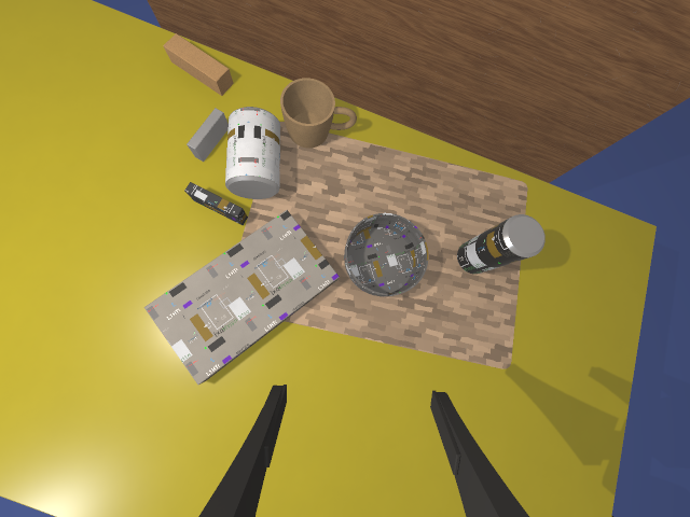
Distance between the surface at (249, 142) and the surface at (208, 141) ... 3.7 in
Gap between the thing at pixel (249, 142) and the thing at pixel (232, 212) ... 0.6 in
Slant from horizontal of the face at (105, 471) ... 0 degrees
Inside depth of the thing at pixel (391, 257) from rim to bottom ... 1.9 in
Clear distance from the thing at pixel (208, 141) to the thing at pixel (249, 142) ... 0.7 in
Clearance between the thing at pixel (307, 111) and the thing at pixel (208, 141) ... 3.4 in
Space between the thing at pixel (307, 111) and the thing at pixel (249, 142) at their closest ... 0.3 in
